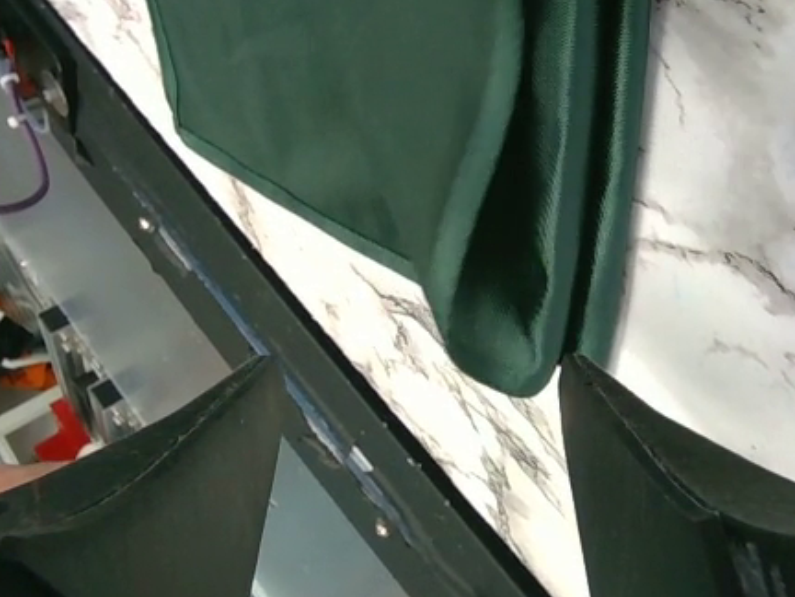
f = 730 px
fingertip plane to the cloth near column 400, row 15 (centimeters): 10
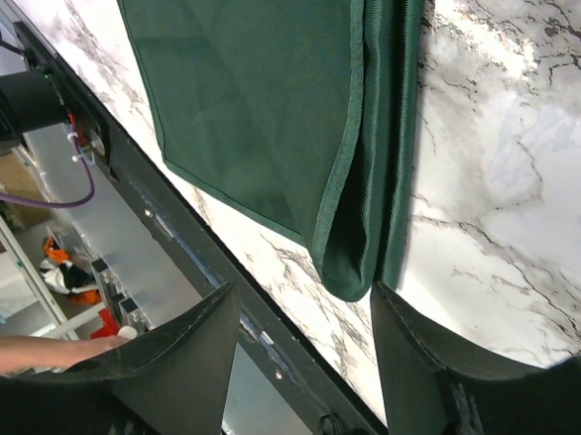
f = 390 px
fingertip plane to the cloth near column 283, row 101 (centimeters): 9
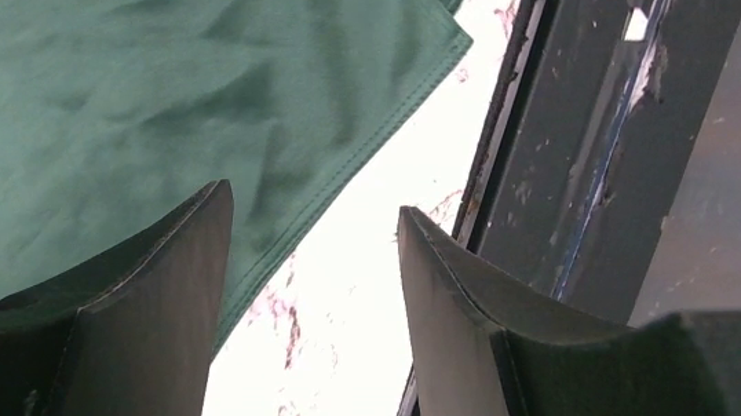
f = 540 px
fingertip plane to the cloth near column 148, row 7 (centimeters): 8
